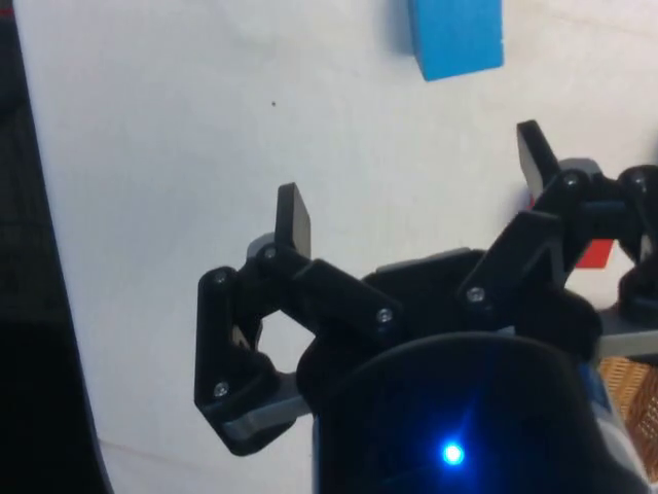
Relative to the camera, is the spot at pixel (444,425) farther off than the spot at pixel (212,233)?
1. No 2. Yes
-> 1
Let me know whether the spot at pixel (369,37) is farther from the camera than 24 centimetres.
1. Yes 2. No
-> 1
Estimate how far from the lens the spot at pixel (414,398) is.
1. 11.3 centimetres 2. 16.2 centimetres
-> 1
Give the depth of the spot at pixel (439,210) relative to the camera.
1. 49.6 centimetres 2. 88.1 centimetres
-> 1
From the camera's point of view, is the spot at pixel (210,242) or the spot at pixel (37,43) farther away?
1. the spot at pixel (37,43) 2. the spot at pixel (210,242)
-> 2
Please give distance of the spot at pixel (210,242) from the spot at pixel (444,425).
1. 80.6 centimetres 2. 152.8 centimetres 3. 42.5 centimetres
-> 3
